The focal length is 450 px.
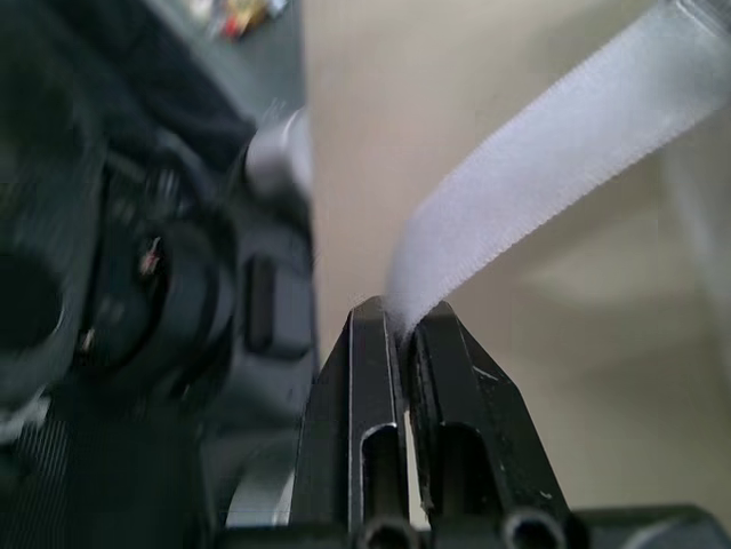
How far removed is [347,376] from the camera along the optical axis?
6.8 centimetres

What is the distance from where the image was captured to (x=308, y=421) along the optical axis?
63 millimetres

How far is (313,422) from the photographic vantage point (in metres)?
0.063

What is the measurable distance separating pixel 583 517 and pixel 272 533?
1.57 inches

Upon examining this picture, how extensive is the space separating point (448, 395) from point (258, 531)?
0.032 m

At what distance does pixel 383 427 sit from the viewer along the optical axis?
0.210ft

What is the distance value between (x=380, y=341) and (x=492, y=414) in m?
0.021

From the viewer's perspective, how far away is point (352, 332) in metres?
0.075

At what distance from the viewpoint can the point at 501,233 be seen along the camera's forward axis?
75 mm

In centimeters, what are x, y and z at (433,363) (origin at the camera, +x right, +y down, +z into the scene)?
(1.1, 1.4, 7.1)

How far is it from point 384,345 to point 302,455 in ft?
0.072

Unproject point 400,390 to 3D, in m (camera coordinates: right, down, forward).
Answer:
(0.005, 0.018, 0.069)

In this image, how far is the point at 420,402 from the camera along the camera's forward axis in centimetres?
6.9

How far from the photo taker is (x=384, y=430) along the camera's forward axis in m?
0.064

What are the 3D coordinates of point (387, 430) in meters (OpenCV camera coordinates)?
(0.003, 0.022, 0.064)

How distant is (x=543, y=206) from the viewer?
7.4 cm
